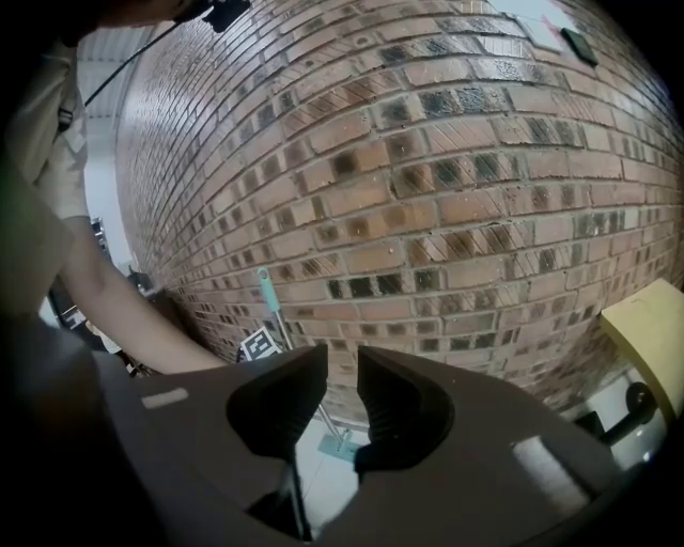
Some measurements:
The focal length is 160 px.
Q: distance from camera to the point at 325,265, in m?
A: The point at 325,265 appears at a camera distance of 0.348 m.
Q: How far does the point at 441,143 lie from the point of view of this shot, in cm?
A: The point at 441,143 has a depth from the camera of 19.0 cm.
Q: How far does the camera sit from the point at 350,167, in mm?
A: The distance between the lens and the point at 350,167 is 253 mm.
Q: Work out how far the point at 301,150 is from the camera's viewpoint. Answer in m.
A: The distance between the lens and the point at 301,150 is 0.265 m.
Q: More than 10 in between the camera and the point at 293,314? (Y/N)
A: Y
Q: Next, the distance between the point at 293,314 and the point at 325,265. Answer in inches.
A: The vector from the point at 293,314 to the point at 325,265 has a length of 8.1 in.
